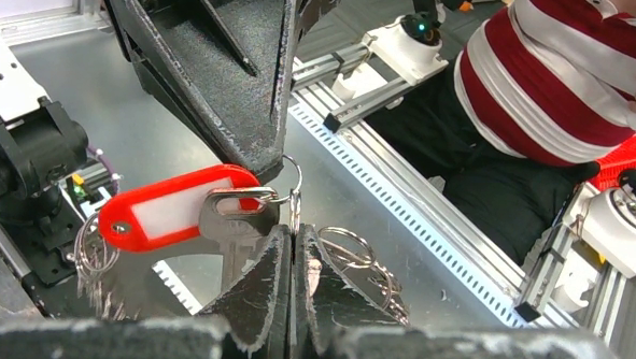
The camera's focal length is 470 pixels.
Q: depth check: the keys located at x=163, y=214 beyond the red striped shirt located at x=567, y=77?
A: no
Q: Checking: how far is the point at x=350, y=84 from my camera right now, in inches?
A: 34.9 in
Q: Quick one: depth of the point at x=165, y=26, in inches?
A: 6.2 in
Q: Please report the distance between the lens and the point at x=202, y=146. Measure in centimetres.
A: 66.8 cm
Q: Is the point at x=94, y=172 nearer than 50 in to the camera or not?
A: yes
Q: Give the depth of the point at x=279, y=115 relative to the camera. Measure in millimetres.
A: 147 mm
